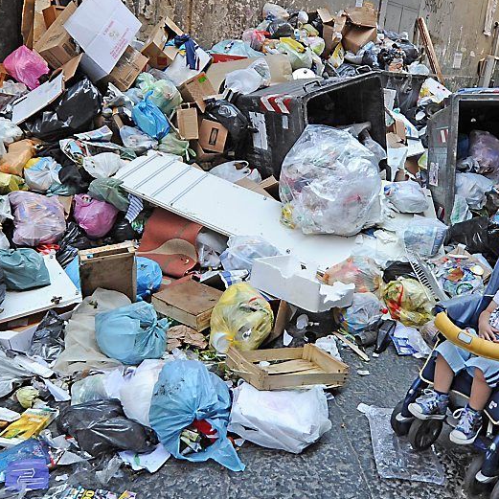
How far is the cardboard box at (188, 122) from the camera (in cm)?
459.0
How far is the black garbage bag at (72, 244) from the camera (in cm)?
368.2
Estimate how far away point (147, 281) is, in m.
3.307
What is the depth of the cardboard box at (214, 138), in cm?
467.6
